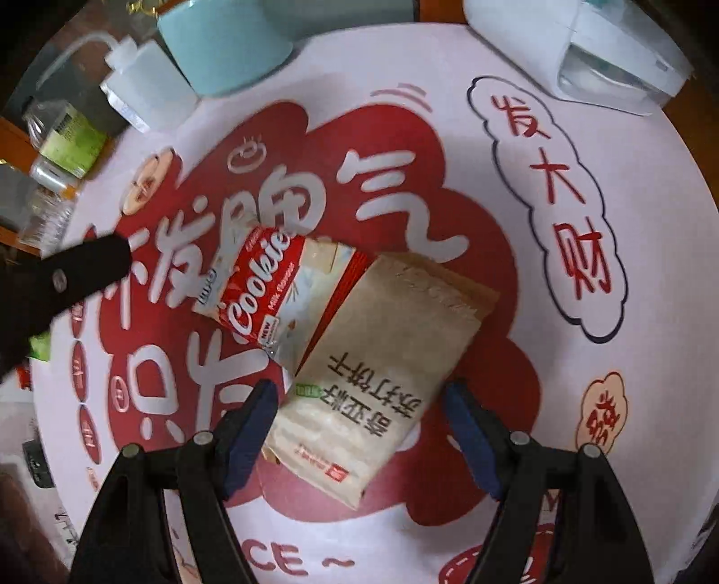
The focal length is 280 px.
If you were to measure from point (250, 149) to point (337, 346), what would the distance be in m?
0.158

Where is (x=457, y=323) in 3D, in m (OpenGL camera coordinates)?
(0.043, -0.007, -0.117)

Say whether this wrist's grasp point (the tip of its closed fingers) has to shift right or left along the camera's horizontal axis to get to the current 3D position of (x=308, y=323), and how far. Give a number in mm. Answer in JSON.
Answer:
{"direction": "left", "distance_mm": 26}

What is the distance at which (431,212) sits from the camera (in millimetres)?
140

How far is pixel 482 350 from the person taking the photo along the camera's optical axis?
0.126 meters

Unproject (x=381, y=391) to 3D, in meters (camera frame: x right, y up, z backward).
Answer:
(0.009, -0.036, -0.115)

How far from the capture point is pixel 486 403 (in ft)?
0.399

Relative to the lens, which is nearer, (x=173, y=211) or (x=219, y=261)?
(x=219, y=261)

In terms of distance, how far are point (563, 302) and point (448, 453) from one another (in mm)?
103

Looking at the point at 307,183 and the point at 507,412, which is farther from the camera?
the point at 307,183

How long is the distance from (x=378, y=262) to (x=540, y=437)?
5.07 inches

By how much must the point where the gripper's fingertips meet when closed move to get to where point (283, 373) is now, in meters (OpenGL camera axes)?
(-0.041, 0.003, -0.008)

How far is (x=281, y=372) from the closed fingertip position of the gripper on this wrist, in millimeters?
43

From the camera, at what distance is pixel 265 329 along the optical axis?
12.7 cm

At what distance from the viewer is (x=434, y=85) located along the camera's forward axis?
156 millimetres

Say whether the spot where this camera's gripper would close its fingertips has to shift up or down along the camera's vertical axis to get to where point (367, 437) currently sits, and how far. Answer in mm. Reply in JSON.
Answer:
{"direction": "down", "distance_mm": 20}

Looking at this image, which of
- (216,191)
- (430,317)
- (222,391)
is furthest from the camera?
(216,191)

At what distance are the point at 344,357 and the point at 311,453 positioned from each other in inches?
1.95

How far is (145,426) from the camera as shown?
0.144m

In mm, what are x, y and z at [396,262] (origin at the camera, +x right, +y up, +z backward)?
(16, 21, -124)

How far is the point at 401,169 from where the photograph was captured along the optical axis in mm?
147

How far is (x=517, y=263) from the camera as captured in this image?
0.130 m

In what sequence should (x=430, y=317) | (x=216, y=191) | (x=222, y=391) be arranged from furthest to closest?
1. (x=216, y=191)
2. (x=222, y=391)
3. (x=430, y=317)

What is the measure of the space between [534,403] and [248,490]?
17.0 centimetres

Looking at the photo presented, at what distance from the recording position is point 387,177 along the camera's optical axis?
147 millimetres

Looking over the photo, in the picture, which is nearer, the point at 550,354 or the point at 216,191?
the point at 550,354

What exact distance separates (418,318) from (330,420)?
0.060 metres
